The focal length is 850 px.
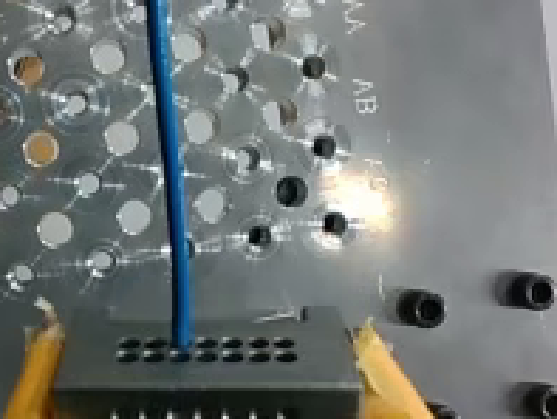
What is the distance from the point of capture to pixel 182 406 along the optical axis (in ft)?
0.362

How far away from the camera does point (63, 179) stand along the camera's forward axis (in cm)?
20.5

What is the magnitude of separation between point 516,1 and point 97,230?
12.2 centimetres

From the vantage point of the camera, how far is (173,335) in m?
0.120

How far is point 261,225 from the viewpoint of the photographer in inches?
8.52

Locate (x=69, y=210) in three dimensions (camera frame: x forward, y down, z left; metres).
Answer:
(0.206, 0.000, 0.051)

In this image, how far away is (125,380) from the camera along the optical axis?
110 millimetres

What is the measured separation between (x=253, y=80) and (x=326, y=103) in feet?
0.065

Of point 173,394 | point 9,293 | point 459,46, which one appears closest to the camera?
point 173,394

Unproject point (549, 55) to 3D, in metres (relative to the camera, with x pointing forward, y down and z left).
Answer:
(0.244, -0.042, -0.074)

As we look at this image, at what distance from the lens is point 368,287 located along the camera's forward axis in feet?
0.732

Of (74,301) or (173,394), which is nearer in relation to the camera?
(173,394)

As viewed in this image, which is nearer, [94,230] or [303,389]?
[303,389]

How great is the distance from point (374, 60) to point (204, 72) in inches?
1.72

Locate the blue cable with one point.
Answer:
(165, 89)

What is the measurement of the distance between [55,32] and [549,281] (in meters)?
0.140

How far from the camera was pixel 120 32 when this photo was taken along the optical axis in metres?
0.207

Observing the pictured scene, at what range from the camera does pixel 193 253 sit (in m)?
0.213

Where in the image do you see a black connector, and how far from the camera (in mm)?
[204,377], 112 mm
